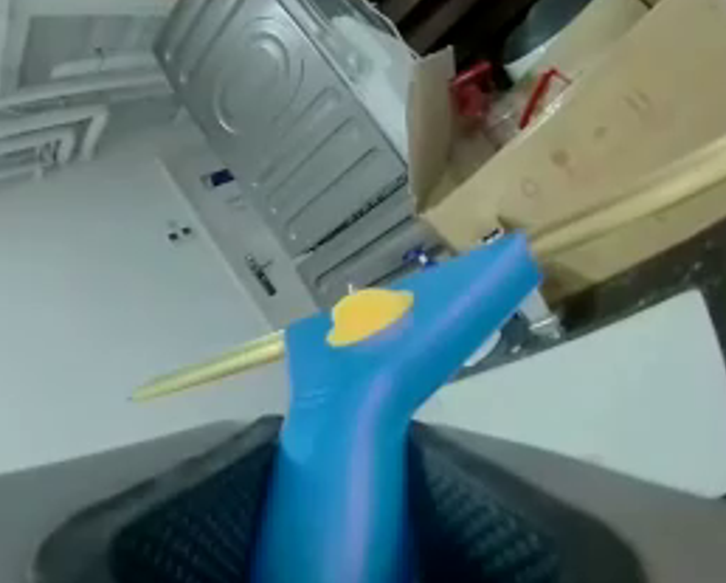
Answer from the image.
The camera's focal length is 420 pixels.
What's the distance to the point at (251,170) from the camera position?
1: 23.4 centimetres
2: 112.1 centimetres
3: 245.3 centimetres
4: 51.2 centimetres
2
Which lies at a shorter distance from the camera: the point at (544,384) or the point at (558,291)?
1: the point at (544,384)
2: the point at (558,291)
1
Between the point at (274,308) and the point at (226,23), which is nearer the lens?
1: the point at (274,308)
2: the point at (226,23)
2
